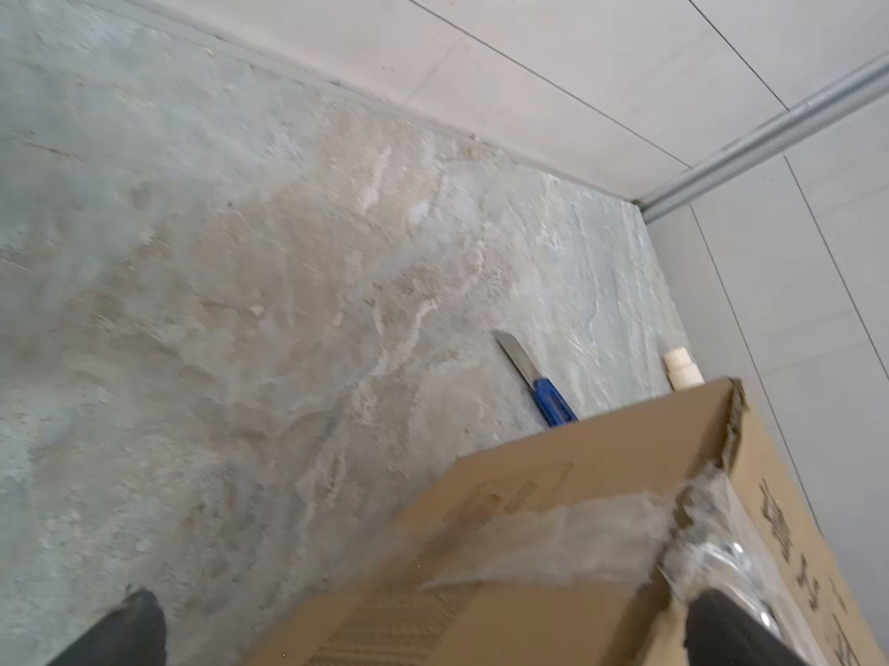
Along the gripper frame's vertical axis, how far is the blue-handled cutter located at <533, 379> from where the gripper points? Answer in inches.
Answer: Down by 6.4 in.
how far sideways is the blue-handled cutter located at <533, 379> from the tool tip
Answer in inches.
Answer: Right by 3.7 in.
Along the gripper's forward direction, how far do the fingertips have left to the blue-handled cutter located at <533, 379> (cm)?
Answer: 31.4 cm.
